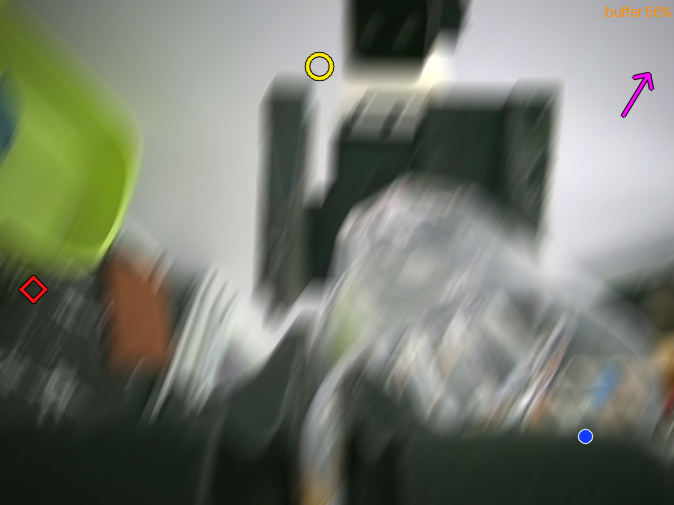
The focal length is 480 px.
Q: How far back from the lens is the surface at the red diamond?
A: About 54.6 cm from the camera.
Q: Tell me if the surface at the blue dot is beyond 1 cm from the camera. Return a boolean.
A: True
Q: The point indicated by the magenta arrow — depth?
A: It's about 61.9 cm away.
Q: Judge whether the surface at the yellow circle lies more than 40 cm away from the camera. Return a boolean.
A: True
